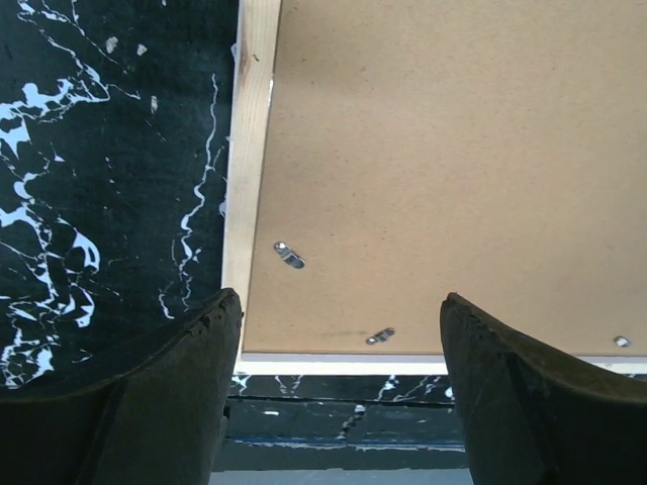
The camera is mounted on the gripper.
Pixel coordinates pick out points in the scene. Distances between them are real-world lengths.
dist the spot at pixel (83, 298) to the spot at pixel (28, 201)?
0.072 m
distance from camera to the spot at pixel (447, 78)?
0.201 m
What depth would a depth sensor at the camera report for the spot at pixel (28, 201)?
0.231 m
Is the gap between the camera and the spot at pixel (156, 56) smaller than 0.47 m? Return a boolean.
true
